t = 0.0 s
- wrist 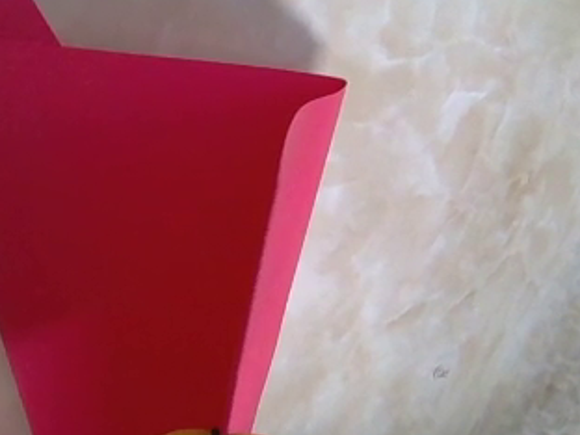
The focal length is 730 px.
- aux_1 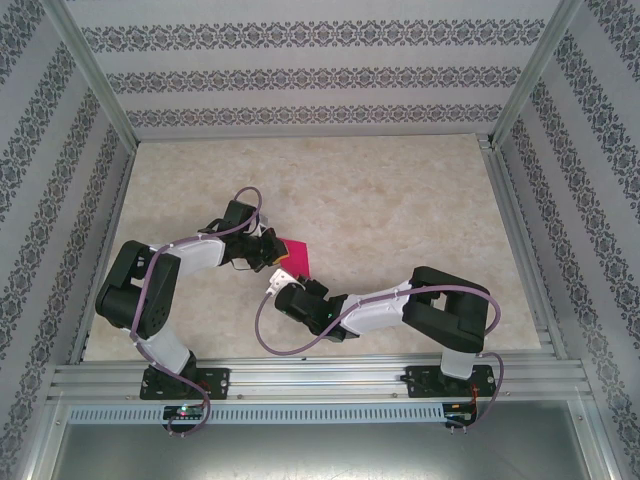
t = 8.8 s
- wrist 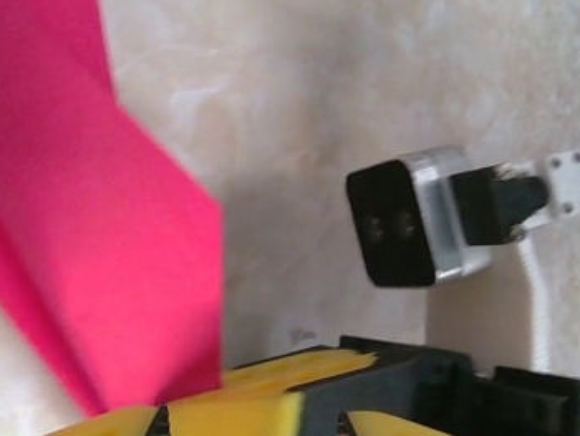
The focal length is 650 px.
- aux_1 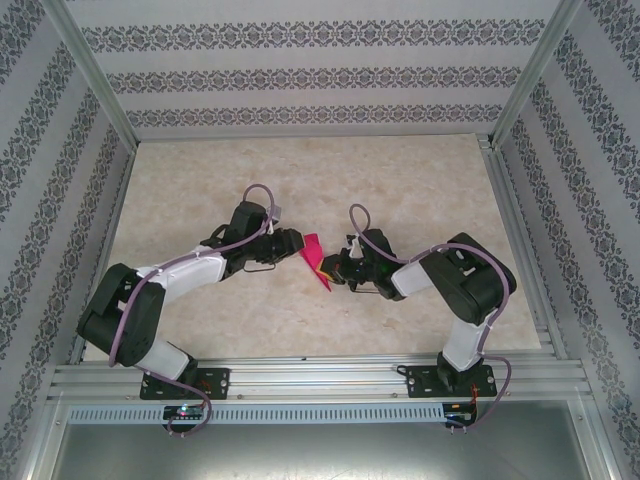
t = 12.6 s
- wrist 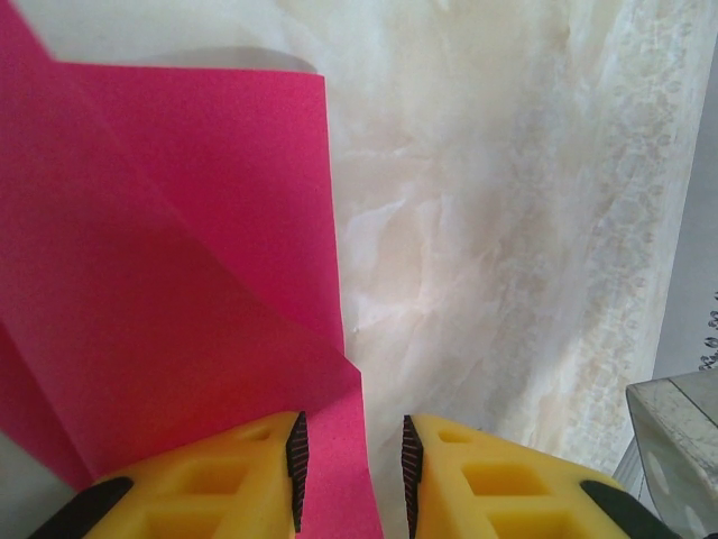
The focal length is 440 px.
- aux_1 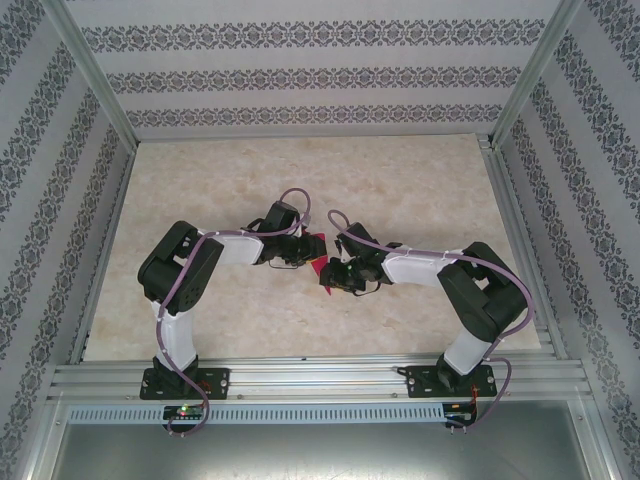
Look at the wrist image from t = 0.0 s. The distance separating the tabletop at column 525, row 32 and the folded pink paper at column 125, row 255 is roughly 15.0 cm.
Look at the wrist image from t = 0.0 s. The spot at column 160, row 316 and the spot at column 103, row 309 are 0.9 cm apart.
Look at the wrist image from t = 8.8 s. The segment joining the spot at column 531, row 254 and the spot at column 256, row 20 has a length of 11.9 cm.
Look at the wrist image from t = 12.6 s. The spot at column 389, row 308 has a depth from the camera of 11.5 cm.
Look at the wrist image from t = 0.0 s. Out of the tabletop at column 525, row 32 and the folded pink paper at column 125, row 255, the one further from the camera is the tabletop.
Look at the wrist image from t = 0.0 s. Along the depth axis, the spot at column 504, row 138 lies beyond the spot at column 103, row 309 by 12.0 cm.
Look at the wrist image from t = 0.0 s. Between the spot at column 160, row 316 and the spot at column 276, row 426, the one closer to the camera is the spot at column 160, row 316.
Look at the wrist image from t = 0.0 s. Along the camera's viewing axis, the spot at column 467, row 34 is 18.3 cm out.
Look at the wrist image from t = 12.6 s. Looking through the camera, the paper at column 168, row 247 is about 6.8 cm away.
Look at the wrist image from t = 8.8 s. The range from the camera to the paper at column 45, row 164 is 14.8 cm.
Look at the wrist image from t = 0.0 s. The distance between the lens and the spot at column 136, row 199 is 10.0 cm.
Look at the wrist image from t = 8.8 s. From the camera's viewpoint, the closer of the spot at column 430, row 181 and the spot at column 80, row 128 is the spot at column 80, row 128.
